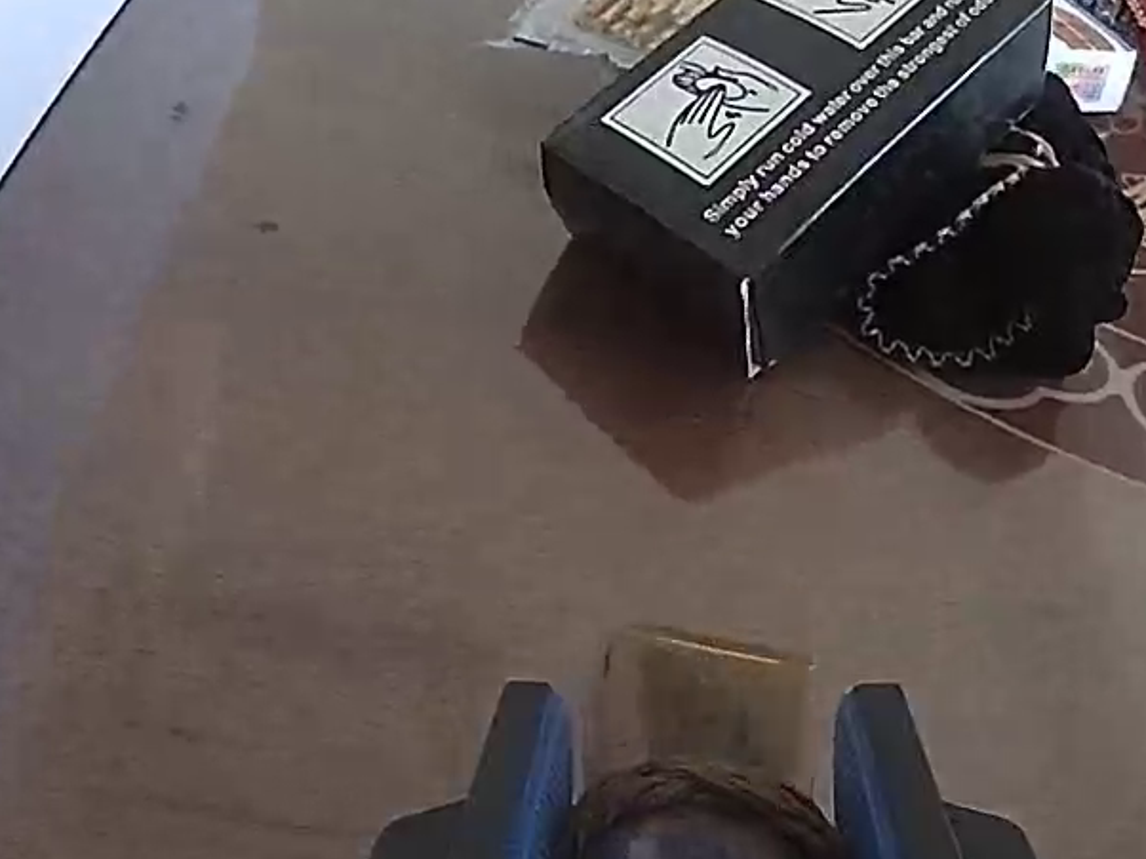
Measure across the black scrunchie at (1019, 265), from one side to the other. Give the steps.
True size ≈ 4.2 cm
Edges: (946, 196), (1095, 333)
Size in the image = sqrt((1095 - 946)^2 + (333 - 196)^2) = 202 px
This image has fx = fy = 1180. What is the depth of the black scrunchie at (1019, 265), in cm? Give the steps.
Distance from the camera = focal length * true size / size in the image = 1180 * 4.2 / 202 = 24.5 cm
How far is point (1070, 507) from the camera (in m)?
0.225
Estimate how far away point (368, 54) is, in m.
0.297
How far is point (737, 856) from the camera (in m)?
0.093
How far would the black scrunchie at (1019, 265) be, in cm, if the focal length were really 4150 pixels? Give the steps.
Distance from the camera = focal length * true size / size in the image = 4150 * 4.2 / 202 = 86.3 cm
